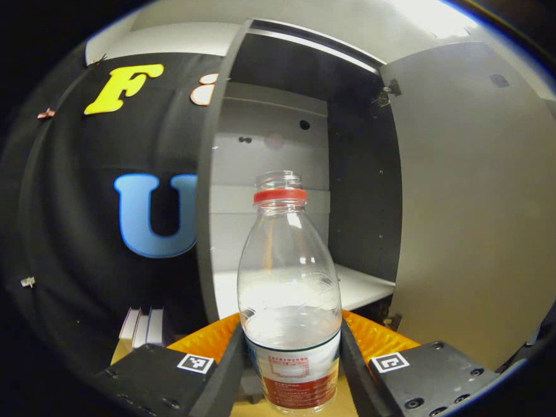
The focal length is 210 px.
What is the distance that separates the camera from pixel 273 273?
92mm

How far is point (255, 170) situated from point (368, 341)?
20.07 inches

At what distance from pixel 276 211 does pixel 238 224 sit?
41.6cm

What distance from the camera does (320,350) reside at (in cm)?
7.9

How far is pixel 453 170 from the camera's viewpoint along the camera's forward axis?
0.239 m

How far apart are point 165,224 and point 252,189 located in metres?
0.327

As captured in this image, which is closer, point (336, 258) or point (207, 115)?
point (207, 115)

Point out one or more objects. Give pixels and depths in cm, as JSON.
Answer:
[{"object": "bottle", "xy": [290, 302], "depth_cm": 8.7}, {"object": "open cabinet", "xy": [284, 113], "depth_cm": 56.8}]

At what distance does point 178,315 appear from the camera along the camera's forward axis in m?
0.569

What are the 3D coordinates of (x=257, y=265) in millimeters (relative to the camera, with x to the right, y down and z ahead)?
(-10, 33, 97)

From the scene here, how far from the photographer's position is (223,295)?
33.7cm

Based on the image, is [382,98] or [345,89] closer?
[382,98]

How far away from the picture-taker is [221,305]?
295mm

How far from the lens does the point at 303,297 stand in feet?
0.288

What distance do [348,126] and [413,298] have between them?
1.751 feet

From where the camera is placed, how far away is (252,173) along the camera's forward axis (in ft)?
1.740

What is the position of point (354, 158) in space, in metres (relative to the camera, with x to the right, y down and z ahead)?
(0.205, -0.158, 0.506)

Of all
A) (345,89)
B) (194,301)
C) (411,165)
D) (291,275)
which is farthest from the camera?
(194,301)
